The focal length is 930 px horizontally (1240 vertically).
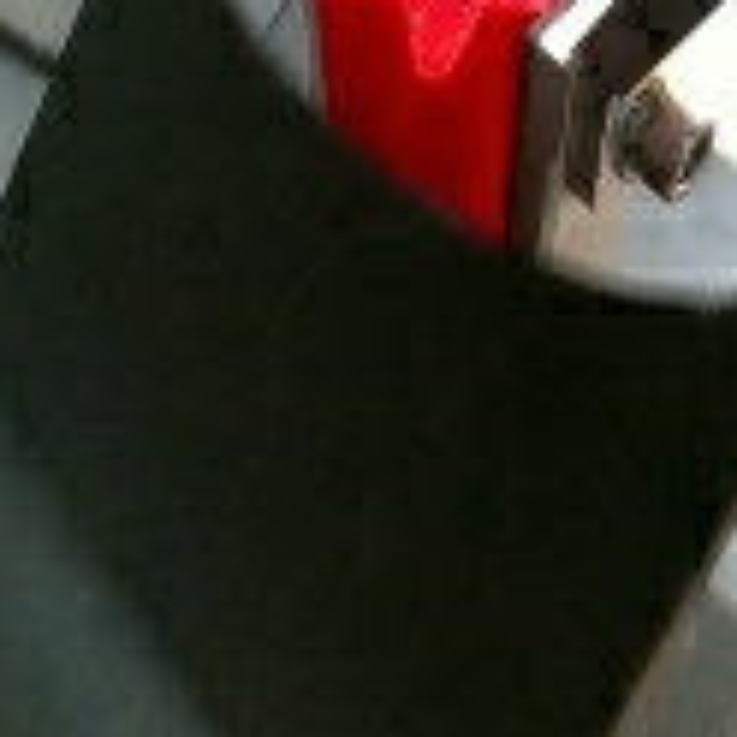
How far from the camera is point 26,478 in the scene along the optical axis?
13.7 centimetres

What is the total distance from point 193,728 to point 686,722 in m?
0.100

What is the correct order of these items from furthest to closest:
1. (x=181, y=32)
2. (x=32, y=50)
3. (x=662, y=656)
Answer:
(x=32, y=50) > (x=181, y=32) > (x=662, y=656)

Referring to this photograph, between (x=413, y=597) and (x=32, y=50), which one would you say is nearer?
(x=413, y=597)

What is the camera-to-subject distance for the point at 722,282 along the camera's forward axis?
0.403 meters

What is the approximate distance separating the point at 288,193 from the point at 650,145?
0.158 ft

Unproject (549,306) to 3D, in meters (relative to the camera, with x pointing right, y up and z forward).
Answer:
(0.020, 0.005, 0.104)

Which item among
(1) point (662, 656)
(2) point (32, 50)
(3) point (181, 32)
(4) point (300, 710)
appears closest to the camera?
(1) point (662, 656)

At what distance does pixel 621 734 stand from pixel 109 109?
10.4cm

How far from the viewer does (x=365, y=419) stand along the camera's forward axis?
116mm

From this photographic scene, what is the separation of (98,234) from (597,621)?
0.090m

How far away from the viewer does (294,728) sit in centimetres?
11.7

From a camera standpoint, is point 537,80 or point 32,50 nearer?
point 537,80

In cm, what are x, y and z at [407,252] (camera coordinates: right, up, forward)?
(0.5, 1.1, 11.6)

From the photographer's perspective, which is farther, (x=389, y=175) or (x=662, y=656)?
(x=389, y=175)

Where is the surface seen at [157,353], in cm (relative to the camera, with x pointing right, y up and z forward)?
(-3.1, 0.2, 13.7)

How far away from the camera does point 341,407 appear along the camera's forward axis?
11.8 centimetres

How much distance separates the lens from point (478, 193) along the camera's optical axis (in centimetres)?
12.1

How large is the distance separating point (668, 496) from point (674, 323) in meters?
0.014

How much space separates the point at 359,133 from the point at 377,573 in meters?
0.044

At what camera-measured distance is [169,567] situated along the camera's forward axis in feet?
0.429

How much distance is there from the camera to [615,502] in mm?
99

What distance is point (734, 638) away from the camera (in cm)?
18.0
